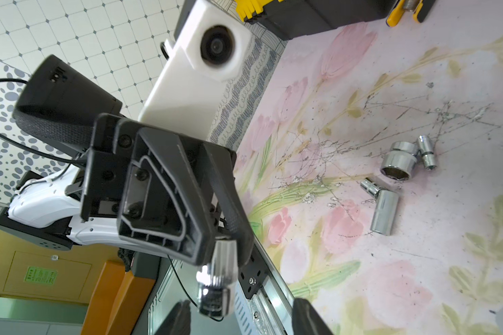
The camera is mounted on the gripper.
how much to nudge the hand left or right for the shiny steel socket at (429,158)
right 20.0 centimeters
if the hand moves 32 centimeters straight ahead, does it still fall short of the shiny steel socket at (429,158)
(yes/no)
no
